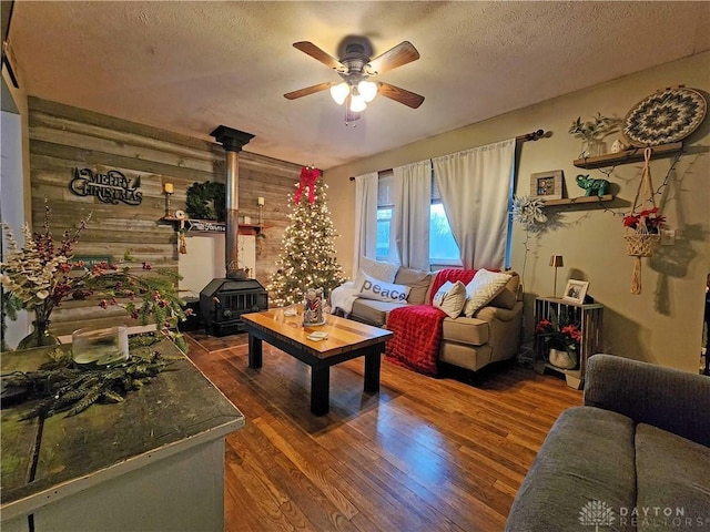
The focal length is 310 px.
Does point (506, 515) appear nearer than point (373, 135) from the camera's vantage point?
Yes

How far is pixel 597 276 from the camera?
2713 millimetres

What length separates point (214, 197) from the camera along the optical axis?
14.2 ft

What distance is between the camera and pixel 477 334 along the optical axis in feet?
8.25

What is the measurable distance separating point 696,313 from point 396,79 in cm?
293

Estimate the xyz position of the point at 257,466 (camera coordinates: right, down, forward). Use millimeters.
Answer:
(-499, 1028, 1590)

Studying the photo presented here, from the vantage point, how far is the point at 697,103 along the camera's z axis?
87.8 inches

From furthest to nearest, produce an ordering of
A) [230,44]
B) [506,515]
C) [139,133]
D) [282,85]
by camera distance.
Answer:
1. [139,133]
2. [282,85]
3. [230,44]
4. [506,515]

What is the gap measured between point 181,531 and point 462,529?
110cm

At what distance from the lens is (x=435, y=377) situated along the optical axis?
8.92ft

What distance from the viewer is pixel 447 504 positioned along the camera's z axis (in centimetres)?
137

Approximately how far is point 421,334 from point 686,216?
85.7 inches

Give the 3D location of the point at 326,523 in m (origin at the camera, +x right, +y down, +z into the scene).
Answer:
(-0.12, 1.05, 1.27)

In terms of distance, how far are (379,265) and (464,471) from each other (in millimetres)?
2749

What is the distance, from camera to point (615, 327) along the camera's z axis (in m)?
2.62

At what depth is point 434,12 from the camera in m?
1.91

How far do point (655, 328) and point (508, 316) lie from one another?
1.04 m

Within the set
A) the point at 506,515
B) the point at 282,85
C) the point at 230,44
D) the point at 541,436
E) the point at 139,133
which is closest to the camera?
the point at 506,515

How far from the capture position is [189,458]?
2.27 ft

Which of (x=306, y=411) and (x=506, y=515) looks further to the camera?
(x=306, y=411)

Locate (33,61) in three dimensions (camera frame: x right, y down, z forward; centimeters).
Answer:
(-259, -165, 249)

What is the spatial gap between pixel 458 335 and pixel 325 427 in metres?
1.32

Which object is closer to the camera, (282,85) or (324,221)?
(282,85)
